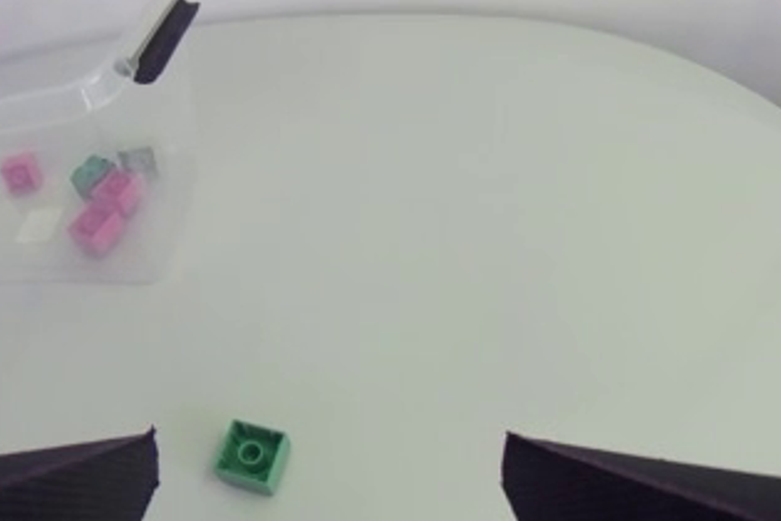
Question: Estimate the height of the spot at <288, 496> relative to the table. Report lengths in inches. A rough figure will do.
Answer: ~0 inches.

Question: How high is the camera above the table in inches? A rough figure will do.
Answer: ~12 inches.

